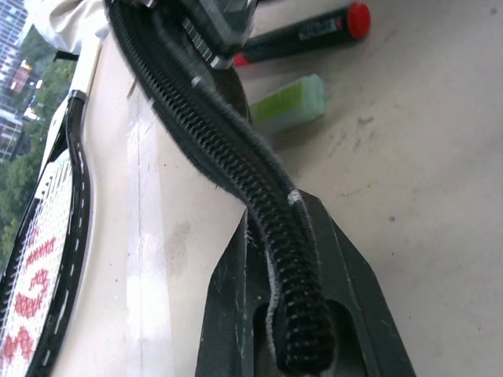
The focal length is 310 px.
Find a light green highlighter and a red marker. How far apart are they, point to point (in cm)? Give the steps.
Light green highlighter: at (286, 103), depth: about 15.2 cm
Red marker: at (302, 35), depth: about 15.7 cm
Gap across the image: about 3.7 cm
Depth gap = 15.7 - 15.2 = 0.5 cm
Total distance = sqrt(gap across the image^2 + depth gap^2) = sqrt(3.7^2 + 0.5^2) = 3.7 cm
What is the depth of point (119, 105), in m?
0.373
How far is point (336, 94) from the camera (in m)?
0.149
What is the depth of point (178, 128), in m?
0.067
